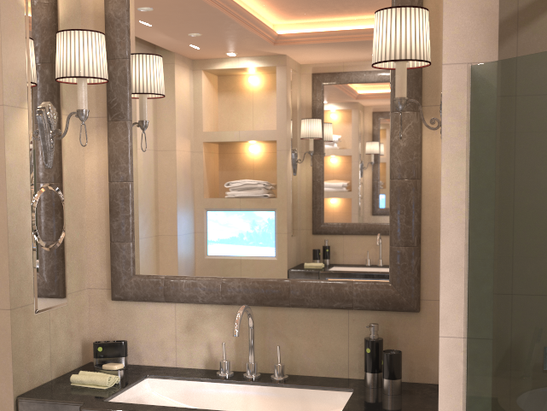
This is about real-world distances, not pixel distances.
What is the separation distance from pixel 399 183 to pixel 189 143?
29.9 inches

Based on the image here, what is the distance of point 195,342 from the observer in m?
2.74

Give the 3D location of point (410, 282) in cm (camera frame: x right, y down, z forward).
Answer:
(45, 25, 250)

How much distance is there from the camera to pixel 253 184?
8.68ft

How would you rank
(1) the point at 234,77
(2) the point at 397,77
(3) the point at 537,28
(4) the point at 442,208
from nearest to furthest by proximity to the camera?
(4) the point at 442,208 → (2) the point at 397,77 → (3) the point at 537,28 → (1) the point at 234,77

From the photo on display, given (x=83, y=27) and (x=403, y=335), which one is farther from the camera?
(x=83, y=27)

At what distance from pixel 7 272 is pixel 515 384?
2.49m

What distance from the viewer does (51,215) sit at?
260 cm

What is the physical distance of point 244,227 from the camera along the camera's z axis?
2659 mm

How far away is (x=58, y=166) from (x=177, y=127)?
439 millimetres

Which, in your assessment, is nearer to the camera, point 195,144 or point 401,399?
point 401,399

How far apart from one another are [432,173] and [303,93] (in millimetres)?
510

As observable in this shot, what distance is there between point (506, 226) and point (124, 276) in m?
2.12

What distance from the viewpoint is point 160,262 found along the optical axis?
2747 mm

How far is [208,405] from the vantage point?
2.58 meters

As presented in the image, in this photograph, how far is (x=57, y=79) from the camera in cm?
255

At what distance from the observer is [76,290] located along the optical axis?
9.06 feet

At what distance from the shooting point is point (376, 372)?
2.47 m

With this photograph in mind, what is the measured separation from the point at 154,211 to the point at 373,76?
911 millimetres

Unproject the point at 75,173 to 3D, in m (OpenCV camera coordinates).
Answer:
(-0.72, -0.12, 2.77)

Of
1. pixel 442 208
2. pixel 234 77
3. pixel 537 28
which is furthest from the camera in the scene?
pixel 234 77

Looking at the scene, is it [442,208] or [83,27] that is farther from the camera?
[83,27]

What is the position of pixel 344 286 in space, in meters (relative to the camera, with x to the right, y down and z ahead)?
(0.24, 0.27, 2.56)
